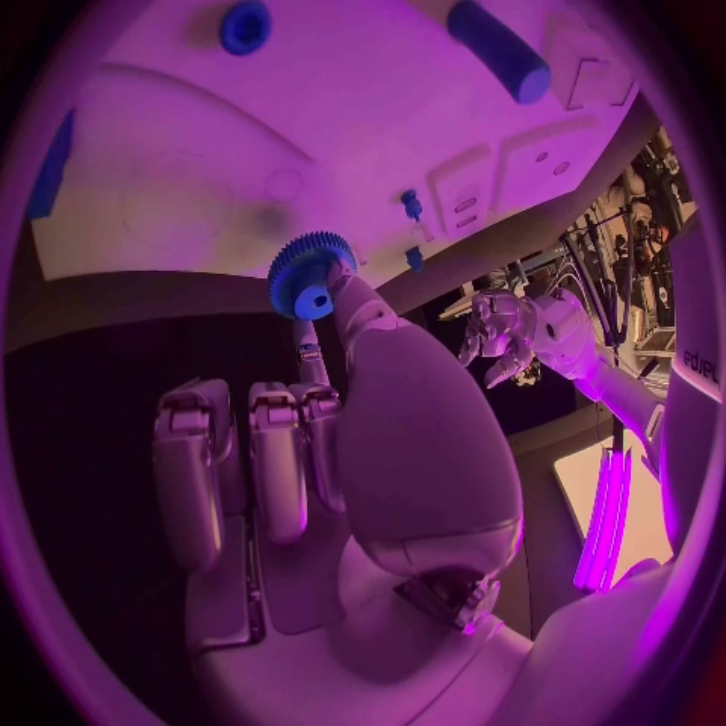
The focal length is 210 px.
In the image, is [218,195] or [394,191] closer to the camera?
[218,195]

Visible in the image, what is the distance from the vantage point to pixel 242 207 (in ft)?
0.34

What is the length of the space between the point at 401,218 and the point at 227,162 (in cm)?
15.5

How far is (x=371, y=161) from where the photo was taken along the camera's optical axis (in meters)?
0.10

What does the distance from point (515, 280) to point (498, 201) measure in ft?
4.33

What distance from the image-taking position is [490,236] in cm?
28.4

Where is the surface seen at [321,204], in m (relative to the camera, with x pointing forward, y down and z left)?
(0.130, -0.091, 0.025)

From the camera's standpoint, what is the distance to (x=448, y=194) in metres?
0.15

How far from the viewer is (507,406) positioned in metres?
2.31

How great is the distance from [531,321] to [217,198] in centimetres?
37.3

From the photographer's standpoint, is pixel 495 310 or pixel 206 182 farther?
pixel 495 310

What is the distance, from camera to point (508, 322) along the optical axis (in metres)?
0.24

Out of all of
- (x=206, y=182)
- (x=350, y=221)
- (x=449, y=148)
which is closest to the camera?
(x=206, y=182)

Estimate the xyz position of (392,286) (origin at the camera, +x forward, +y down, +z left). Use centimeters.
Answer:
(39.3, -12.1, -7.2)

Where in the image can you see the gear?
(309, 274)

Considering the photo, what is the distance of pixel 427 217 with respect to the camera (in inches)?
7.29

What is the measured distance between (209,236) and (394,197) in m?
0.14

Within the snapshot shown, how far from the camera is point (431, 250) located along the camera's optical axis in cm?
27.1
